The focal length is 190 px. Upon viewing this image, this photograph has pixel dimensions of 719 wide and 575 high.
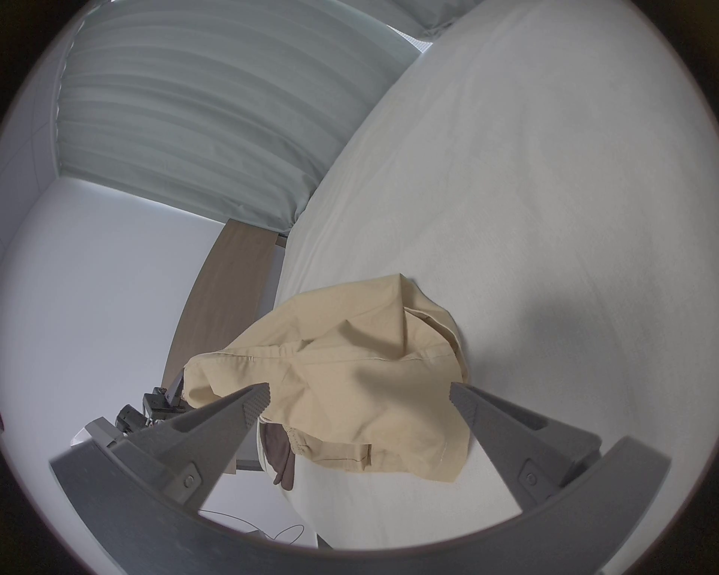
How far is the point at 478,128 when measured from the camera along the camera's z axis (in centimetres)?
19.2

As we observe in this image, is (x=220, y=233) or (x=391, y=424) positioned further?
(x=220, y=233)

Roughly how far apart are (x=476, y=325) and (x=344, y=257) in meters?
0.322

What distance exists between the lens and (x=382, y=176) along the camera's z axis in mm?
393

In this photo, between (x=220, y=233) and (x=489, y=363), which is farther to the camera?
(x=220, y=233)

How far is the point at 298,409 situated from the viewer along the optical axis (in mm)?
193

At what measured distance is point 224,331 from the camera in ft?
2.869

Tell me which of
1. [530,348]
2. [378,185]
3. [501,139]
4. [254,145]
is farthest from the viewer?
[254,145]

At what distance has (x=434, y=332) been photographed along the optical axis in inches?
6.29

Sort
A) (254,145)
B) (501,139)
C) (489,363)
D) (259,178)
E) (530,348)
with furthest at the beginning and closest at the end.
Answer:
1. (259,178)
2. (254,145)
3. (501,139)
4. (489,363)
5. (530,348)

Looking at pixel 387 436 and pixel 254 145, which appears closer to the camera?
pixel 387 436

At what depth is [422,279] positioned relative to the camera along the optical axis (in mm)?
221

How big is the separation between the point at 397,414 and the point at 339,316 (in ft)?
0.420

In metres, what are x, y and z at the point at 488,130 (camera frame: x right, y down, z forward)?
(0.167, -0.204, 0.178)

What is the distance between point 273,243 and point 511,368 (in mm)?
1459

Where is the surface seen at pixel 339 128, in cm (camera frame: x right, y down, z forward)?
(-10.7, -85.1, 85.6)

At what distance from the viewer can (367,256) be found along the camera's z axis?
0.343 meters

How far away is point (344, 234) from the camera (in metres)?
0.467

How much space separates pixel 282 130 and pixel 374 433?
125.4cm

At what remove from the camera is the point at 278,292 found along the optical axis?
3.449 feet

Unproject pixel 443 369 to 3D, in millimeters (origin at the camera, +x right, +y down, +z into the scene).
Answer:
(57, 55, 120)

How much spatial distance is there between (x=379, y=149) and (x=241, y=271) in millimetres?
1038

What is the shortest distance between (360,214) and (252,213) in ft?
3.845
